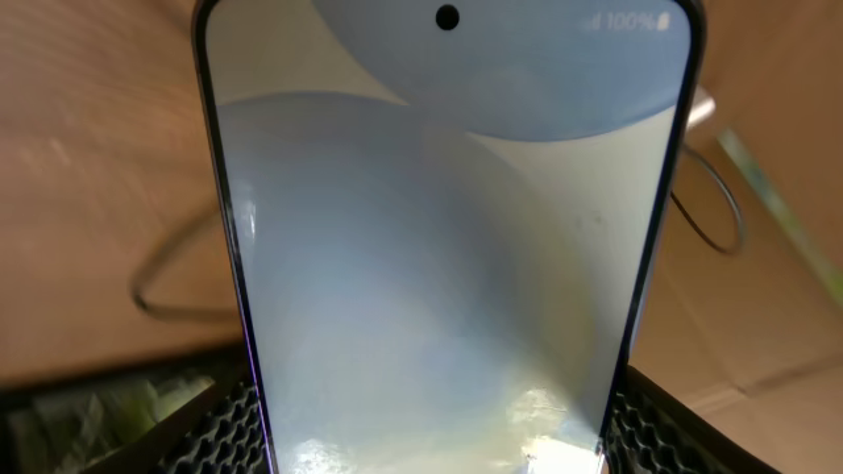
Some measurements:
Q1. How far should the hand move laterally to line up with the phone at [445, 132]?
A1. 0.4 centimeters to the right.

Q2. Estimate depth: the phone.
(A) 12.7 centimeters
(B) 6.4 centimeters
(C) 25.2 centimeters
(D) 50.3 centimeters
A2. B

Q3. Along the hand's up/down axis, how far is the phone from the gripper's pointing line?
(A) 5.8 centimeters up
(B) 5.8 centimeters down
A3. A

